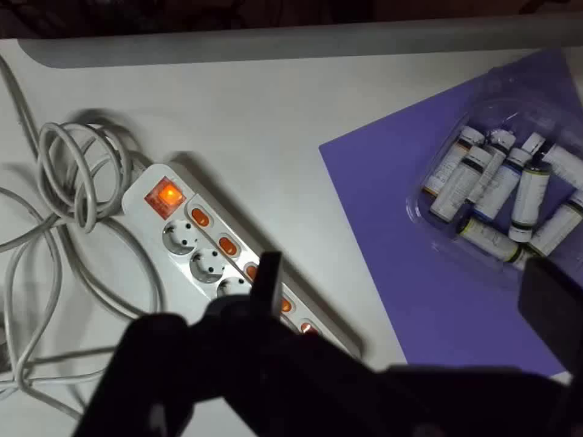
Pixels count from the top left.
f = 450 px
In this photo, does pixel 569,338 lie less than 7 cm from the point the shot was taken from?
no

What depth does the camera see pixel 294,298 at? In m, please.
around 0.473 m

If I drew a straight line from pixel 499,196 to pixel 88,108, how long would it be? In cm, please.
around 45.5 cm

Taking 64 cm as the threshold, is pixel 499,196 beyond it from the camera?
no

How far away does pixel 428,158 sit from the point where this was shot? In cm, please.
around 46.0 cm

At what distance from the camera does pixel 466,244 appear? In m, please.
around 0.455 m

